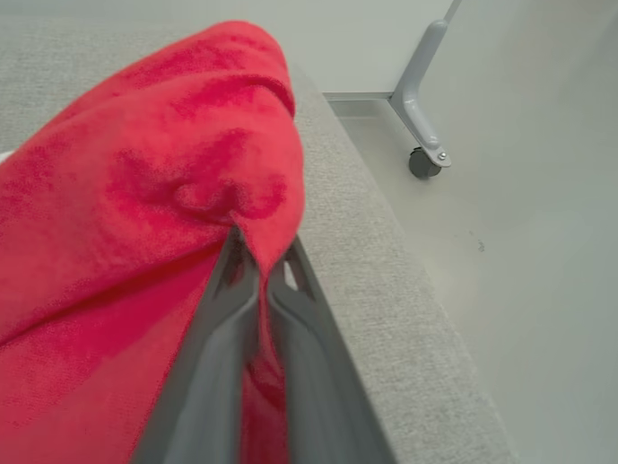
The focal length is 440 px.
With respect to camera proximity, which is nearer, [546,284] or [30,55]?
[30,55]

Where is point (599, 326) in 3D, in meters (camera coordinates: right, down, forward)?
(0.478, 0.154, 0.807)

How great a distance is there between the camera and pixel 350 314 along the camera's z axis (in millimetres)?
230

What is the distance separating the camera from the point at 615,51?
1.513 meters

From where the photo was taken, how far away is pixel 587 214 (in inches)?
38.34

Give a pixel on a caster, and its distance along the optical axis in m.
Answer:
(424, 166), 0.885 m

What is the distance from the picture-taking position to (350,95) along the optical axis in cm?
85.7

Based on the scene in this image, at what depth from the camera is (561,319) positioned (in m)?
0.798

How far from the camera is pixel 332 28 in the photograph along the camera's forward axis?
0.710 metres

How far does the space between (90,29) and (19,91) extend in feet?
0.321

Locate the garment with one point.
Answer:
(77, 307)

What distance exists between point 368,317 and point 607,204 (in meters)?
0.990

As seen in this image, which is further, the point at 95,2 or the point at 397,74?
the point at 397,74

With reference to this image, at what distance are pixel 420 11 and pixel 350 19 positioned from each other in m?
0.125

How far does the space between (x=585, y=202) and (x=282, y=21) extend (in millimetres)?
744

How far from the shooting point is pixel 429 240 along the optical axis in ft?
2.679

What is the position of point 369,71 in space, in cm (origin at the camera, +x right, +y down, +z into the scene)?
(11.0, -29.5, 81.3)

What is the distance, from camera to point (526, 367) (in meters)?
0.697

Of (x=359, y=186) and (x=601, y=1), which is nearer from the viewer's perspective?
(x=359, y=186)
